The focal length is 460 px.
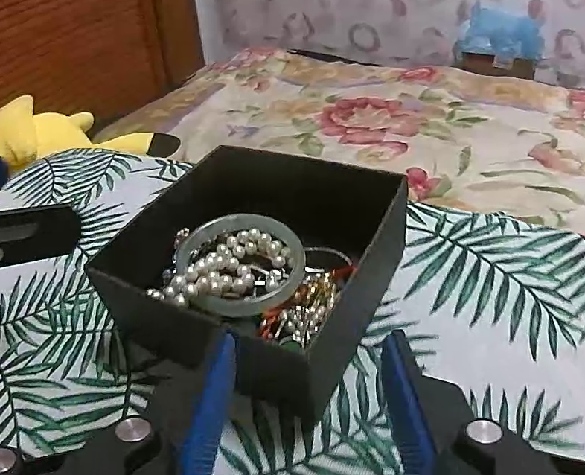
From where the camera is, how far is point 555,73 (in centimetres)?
165.1

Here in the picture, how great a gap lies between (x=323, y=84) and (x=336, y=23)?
0.88 meters

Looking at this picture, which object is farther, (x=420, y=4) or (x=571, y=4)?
(x=420, y=4)

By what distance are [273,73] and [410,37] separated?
882 millimetres

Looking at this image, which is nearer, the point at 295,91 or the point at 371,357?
the point at 371,357

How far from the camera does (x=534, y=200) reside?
0.76 m

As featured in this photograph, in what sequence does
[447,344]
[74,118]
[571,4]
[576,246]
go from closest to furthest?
[447,344], [576,246], [74,118], [571,4]

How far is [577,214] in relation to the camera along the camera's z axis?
71.2cm

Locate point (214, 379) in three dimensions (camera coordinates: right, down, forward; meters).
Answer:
(-0.017, 0.031, 0.097)

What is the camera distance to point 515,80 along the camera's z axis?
1181mm

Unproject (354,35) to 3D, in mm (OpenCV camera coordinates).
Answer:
(284, -937, 1973)

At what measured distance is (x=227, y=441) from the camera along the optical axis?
19.6 cm

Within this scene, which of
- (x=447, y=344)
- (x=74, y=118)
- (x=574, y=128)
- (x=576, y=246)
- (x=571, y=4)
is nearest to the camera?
(x=447, y=344)

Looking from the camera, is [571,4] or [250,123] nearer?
[250,123]

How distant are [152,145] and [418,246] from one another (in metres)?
0.62

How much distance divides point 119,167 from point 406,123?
80.1 cm

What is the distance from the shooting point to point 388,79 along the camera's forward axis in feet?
4.18

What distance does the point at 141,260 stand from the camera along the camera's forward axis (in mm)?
252

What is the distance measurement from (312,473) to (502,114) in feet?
3.63

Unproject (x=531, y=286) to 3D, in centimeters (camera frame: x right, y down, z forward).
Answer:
(13.8, 2.9, 24.1)

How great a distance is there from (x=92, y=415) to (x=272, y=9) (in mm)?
2204

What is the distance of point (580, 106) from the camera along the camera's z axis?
105.9cm

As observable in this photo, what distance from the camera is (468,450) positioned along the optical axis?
7.0cm
